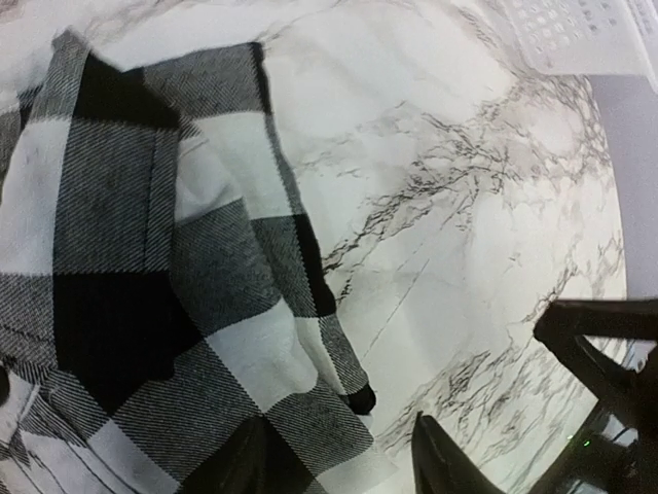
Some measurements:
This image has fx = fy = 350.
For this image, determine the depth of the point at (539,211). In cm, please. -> 23.3 centimetres
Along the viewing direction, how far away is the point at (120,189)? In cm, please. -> 7.4 centimetres
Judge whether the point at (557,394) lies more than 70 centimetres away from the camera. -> No
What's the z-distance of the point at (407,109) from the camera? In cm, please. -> 17.4 centimetres
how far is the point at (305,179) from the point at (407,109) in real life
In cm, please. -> 7.3 centimetres
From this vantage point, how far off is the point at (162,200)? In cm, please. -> 8.2 centimetres
